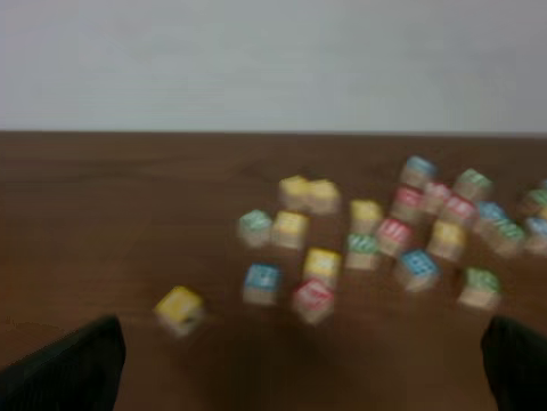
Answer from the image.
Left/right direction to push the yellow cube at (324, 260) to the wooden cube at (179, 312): left.
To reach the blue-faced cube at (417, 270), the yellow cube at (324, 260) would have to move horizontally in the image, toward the right.
